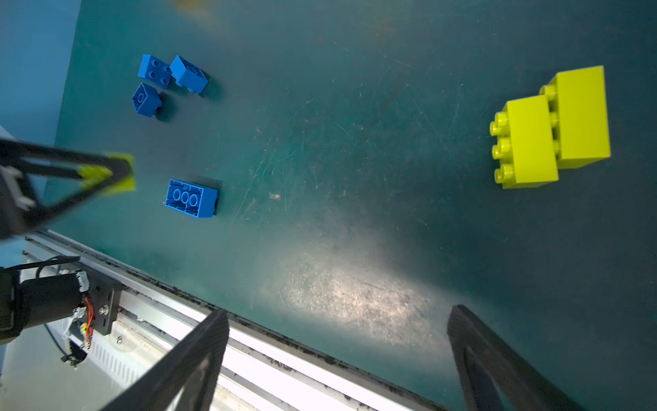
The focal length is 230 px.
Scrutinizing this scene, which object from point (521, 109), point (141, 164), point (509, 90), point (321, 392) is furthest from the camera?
point (141, 164)

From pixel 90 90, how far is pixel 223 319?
1.935 feet

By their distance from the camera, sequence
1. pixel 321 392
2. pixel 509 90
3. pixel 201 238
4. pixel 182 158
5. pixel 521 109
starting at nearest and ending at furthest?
pixel 521 109, pixel 509 90, pixel 321 392, pixel 201 238, pixel 182 158

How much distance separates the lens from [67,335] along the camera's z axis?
0.360 m

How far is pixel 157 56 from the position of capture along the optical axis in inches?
14.16

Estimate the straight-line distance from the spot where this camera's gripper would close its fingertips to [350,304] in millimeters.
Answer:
114

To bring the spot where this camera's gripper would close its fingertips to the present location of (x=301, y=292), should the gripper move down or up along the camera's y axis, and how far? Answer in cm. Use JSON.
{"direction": "down", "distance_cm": 4.0}

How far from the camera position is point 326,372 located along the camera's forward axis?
19.9 cm

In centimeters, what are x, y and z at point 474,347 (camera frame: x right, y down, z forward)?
(5.0, 5.1, 8.0)

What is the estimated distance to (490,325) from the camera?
15.8cm

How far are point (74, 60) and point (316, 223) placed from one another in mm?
664

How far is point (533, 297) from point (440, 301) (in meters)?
0.056

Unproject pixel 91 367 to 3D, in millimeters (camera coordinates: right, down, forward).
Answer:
(-348, 243, 339)

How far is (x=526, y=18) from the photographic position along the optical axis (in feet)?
0.549

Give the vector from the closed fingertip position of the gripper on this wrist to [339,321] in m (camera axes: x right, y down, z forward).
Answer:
(0.010, 0.056, 0.107)

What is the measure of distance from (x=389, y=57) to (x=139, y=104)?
35.5cm

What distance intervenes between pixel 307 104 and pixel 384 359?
223mm

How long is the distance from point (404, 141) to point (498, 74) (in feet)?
0.258

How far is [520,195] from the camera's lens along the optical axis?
159 mm

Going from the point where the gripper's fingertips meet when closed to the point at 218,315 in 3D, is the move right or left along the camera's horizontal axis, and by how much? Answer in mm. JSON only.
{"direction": "left", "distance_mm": 42}

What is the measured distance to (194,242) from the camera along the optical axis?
284 mm

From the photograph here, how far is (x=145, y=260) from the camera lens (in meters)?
0.321

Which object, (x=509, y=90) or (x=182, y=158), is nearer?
(x=509, y=90)

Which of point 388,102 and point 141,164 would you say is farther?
point 141,164

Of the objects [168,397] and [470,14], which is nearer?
[168,397]

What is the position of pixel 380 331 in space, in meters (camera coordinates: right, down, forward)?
(0.042, 0.106, 0.186)

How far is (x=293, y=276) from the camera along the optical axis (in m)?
0.224
